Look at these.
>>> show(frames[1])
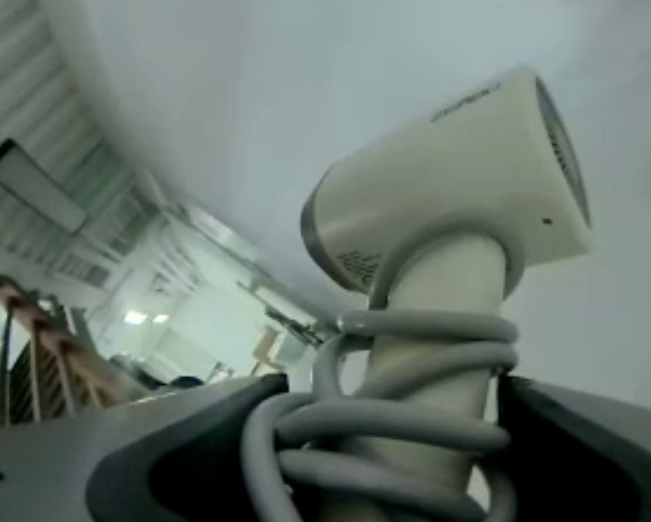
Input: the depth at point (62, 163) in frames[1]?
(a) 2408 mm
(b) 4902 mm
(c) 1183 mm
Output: (a) 2408 mm
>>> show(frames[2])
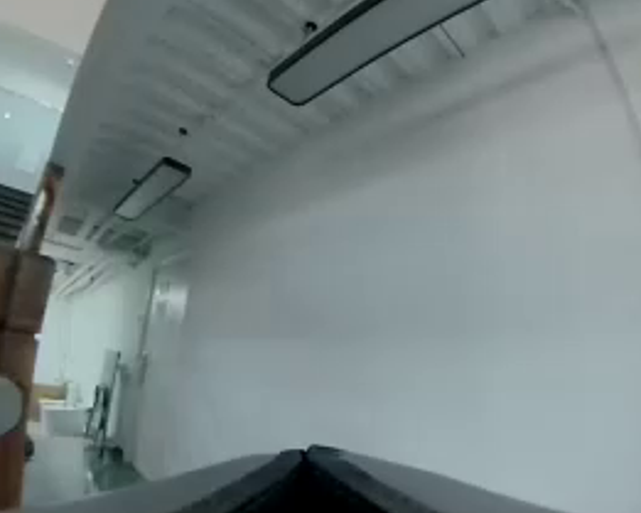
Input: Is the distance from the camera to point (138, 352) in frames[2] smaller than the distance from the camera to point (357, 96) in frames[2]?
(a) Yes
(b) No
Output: (b) No
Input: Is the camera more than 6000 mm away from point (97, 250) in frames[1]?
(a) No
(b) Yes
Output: (a) No
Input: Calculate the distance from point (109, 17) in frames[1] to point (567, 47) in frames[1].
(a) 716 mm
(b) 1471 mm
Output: (b) 1471 mm
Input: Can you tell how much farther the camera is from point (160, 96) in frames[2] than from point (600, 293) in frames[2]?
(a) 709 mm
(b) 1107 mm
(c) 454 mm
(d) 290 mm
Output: (b) 1107 mm
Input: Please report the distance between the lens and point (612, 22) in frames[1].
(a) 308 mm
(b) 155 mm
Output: (a) 308 mm
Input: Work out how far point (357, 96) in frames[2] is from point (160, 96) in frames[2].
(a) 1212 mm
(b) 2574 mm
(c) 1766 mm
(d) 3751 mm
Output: (a) 1212 mm
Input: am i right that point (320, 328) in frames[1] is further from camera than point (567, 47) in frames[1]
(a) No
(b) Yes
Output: (b) Yes
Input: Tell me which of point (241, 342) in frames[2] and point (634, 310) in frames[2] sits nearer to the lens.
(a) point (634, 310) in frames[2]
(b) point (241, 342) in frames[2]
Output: (a) point (634, 310) in frames[2]
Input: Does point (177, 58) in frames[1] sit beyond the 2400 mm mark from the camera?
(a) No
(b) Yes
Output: (a) No
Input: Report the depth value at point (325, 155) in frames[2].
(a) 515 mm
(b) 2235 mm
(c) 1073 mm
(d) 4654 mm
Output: (b) 2235 mm
